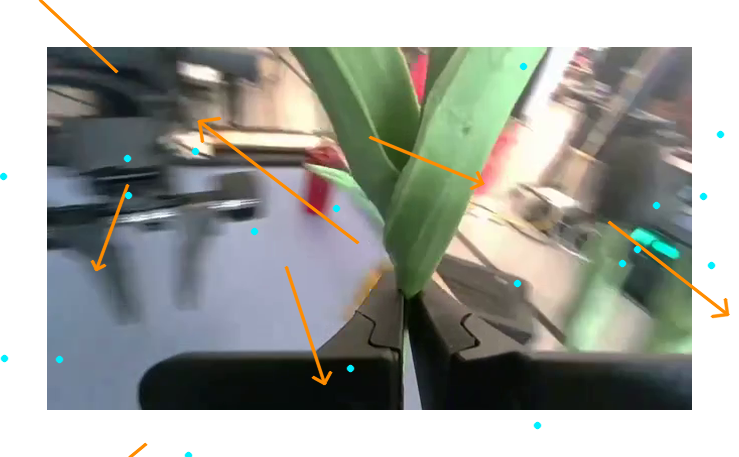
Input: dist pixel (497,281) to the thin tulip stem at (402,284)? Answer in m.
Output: approximately 1.030 m
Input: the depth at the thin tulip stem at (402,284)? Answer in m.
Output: approximately 0.089 m
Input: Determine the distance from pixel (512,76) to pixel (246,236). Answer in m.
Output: approximately 0.505 m
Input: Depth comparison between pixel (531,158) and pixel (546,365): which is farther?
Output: pixel (531,158)
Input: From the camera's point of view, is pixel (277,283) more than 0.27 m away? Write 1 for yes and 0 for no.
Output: 1
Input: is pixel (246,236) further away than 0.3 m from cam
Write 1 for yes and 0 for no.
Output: 1
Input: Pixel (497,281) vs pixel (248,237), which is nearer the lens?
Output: pixel (248,237)
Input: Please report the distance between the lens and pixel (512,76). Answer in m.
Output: approximately 0.078 m
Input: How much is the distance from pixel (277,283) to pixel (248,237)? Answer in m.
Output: approximately 0.109 m
